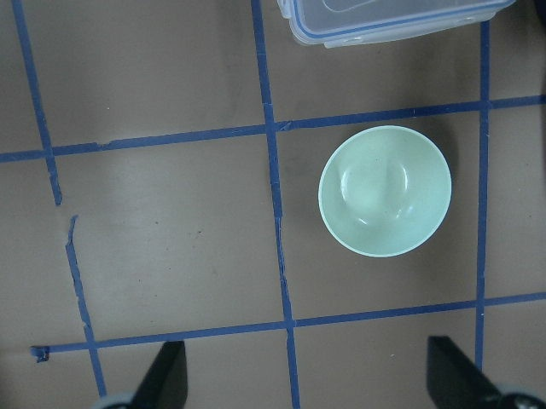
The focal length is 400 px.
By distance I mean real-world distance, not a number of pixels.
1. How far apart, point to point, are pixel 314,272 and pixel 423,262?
13.2 cm.
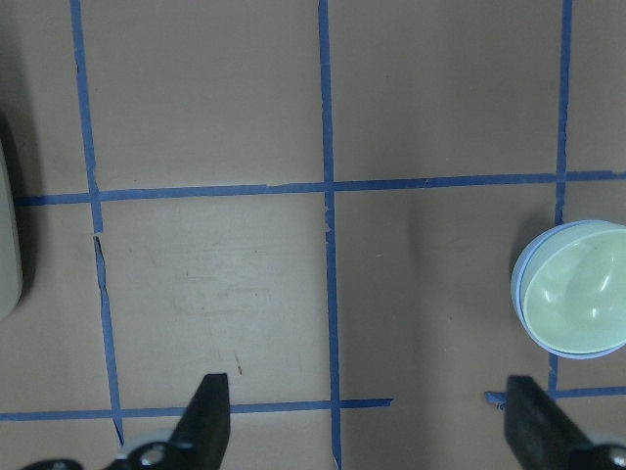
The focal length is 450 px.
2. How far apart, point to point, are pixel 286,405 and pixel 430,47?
40.7 cm.
